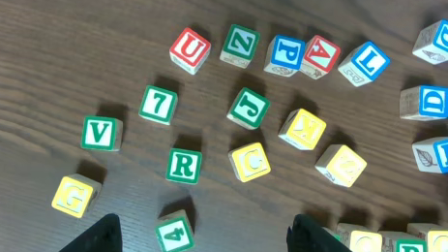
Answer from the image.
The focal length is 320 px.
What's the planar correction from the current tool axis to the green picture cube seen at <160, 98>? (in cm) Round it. To line the gripper up with the green picture cube seen at <160, 98> in its own frame, it should move 4 centimeters left and 4 centimeters down.
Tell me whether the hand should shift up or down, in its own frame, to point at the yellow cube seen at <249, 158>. For pointing at the yellow cube seen at <249, 158>, the required vertical shift in the gripper frame is down.
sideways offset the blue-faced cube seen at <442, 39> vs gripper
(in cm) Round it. To line the gripper up with the blue-faced cube seen at <442, 39>, it needs to move 24 centimeters right.
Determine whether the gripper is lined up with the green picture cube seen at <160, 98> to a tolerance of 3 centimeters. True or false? False.
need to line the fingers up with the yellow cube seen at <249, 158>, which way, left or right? To line up with the yellow cube seen at <249, 158>, the gripper must shift right.
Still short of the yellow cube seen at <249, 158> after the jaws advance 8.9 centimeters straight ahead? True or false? True.
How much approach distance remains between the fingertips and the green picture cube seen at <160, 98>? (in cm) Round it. Measured along the approach axis, the fingertips are short of the green picture cube seen at <160, 98> by 20 centimeters.
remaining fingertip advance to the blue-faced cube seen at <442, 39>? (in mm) In the pointing direction, the distance still to close between the jaws and the blue-faced cube seen at <442, 39> is 247 millimeters.
